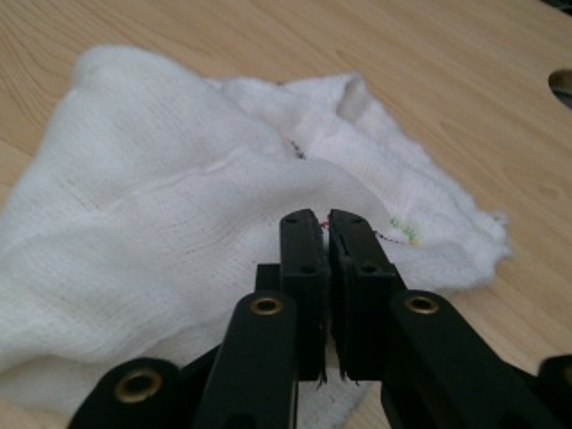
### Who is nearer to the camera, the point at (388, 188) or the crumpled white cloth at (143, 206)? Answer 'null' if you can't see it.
the crumpled white cloth at (143, 206)

